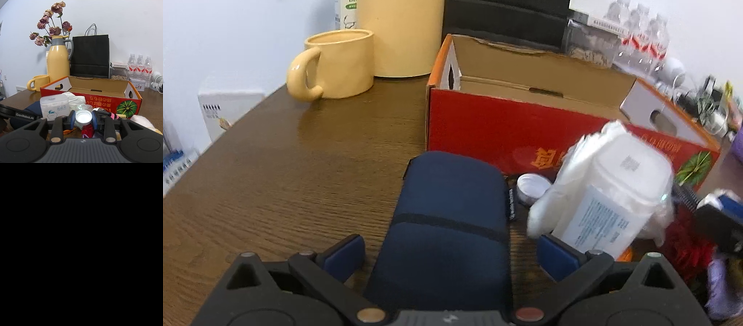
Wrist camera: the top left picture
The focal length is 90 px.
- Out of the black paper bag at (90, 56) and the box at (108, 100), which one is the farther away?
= black paper bag
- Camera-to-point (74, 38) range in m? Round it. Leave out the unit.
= 0.60
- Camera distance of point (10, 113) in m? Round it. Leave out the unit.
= 0.13
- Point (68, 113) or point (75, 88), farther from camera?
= point (75, 88)
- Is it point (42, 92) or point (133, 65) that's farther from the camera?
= point (133, 65)
